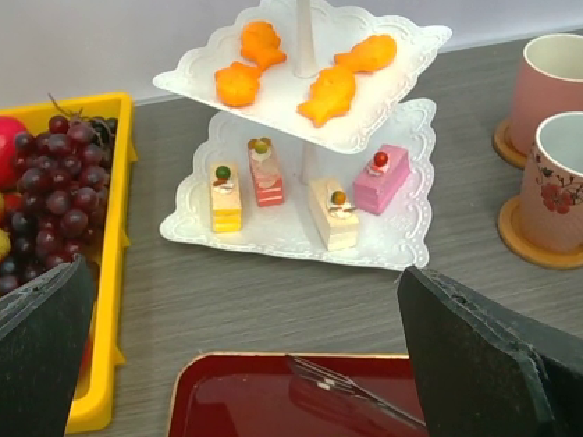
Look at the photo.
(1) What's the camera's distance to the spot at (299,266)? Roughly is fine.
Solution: 50 cm, roughly.
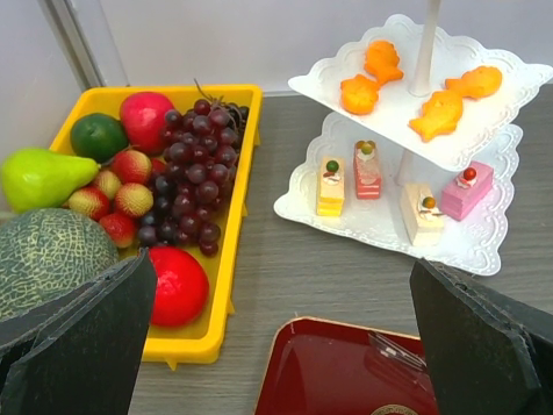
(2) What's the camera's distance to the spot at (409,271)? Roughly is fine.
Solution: 47 cm, roughly.
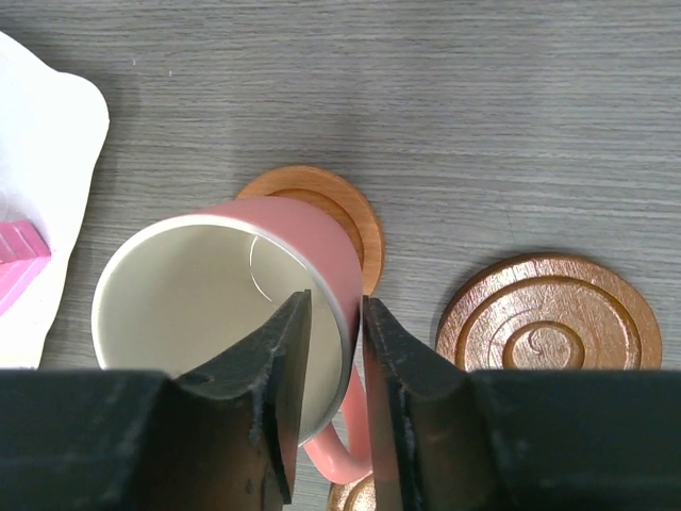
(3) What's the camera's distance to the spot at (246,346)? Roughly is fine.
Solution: 9 cm, roughly.
